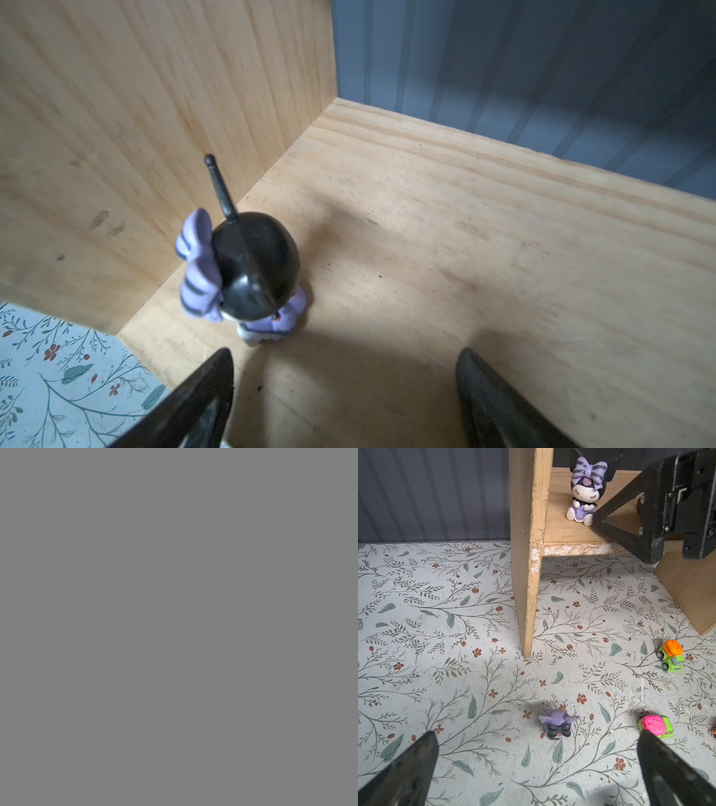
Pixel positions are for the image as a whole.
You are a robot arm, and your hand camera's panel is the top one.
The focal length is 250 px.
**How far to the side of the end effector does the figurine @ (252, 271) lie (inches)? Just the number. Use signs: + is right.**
-1.1

